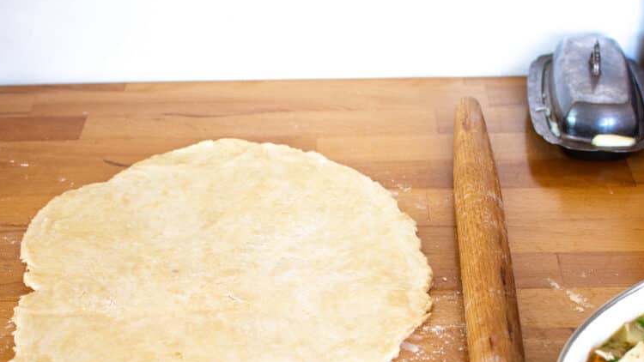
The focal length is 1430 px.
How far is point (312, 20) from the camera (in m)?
1.52
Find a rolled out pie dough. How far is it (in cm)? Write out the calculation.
Pixel: (212, 293)
Opposite edges: (15, 335), (419, 251)
Size in the image = √((419 − 15)² + (335 − 251)²) = 413 px
Actual size ≈ 35.2 cm
Depth = focal length × actual size ÷ size in the image = 1430 × 35.2 ÷ 413 = 121.9 cm
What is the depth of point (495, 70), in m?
1.55
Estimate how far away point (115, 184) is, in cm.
135.7
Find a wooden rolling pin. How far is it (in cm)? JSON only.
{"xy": [489, 304], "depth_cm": 115.4}
